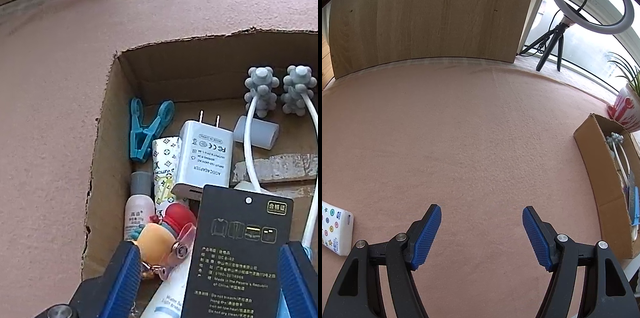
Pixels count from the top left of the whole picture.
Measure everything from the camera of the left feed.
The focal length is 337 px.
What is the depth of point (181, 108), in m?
0.271
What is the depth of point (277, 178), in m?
0.234
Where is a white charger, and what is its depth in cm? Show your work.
Pixel: (203, 160)
Opposite edges: (179, 154), (231, 161)
Size in pixels = sqrt((231 - 179)**2 + (161 - 154)**2) = 52 px
Actual size ~ 3.4 cm
Distance from the camera = focal length * actual size / size in pixels = 337 * 3.4 / 52 = 22.0 cm
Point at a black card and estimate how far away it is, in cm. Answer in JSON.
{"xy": [237, 277], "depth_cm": 16.6}
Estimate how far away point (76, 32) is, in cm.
34.4
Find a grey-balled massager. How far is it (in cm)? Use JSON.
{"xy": [298, 90], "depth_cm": 22.1}
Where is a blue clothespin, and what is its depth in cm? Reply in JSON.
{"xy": [147, 133], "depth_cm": 24.3}
